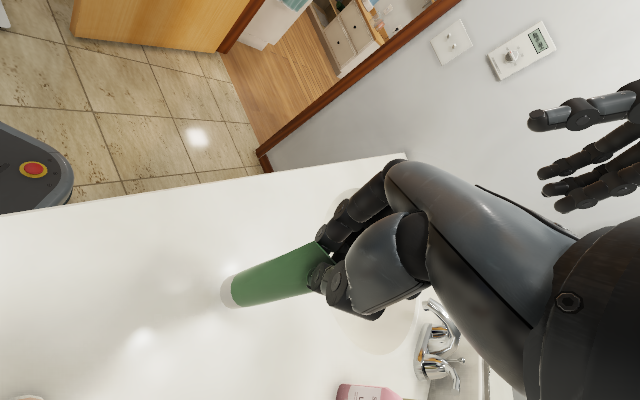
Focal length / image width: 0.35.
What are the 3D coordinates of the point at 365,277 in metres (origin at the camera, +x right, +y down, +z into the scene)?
(0.018, 0.030, 0.094)

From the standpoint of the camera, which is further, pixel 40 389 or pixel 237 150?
pixel 237 150

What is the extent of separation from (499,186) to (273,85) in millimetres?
1859

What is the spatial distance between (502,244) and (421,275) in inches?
1.19

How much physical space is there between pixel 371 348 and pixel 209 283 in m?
0.38

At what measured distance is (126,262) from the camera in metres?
0.22

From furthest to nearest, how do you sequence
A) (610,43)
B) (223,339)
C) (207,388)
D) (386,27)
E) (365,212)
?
1. (386,27)
2. (610,43)
3. (223,339)
4. (207,388)
5. (365,212)

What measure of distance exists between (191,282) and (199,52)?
182.4cm

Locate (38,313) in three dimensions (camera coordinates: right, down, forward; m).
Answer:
(-0.200, 0.081, 0.171)

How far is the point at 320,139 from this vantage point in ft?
4.42

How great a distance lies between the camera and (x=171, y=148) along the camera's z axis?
120.1 cm

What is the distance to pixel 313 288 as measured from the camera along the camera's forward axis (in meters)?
0.14

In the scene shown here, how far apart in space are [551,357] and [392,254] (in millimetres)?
45

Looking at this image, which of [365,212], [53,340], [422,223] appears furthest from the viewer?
[53,340]

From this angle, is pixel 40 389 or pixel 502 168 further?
pixel 502 168

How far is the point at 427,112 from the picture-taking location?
103.4 cm

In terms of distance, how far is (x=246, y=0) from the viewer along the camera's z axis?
139.8cm

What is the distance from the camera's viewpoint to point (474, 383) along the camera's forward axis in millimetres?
489

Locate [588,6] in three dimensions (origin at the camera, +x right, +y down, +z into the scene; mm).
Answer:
(826, -595, 739)

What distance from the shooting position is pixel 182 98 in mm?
1356

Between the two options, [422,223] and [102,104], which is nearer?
[422,223]

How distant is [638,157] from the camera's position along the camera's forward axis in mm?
217

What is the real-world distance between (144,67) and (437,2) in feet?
4.63
